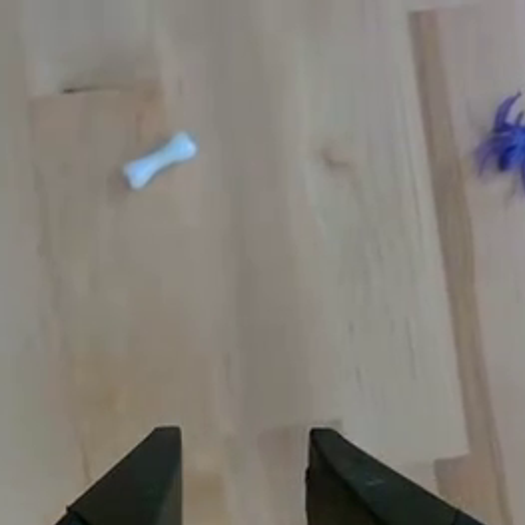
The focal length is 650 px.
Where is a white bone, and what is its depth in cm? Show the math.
Pixel: (174, 152)
Edges: (128, 179), (192, 142)
Span in the image = sqrt((192 - 128)^2 + (179 - 142)^2) = 74 px
True span: about 2.5 cm
Distance from the camera = focal length * true span / span in the image = 650 * 2.5 / 74 = 22.0 cm
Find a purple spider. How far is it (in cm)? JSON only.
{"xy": [516, 140], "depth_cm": 22.3}
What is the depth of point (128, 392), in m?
0.22
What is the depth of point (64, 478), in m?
0.22
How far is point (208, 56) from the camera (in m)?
0.22
